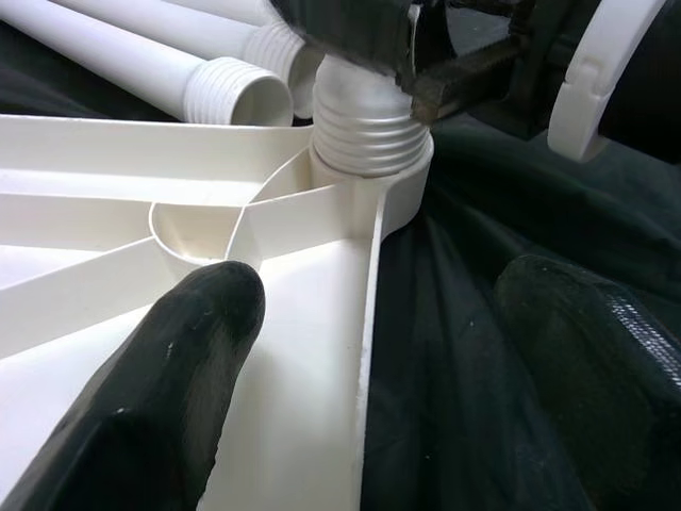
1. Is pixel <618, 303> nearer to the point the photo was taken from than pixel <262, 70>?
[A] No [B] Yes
B
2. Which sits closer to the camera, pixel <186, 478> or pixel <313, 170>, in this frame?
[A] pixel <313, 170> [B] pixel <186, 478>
B
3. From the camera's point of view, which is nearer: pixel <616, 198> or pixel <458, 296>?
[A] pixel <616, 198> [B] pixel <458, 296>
B
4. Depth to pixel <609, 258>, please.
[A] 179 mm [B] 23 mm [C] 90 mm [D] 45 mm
A
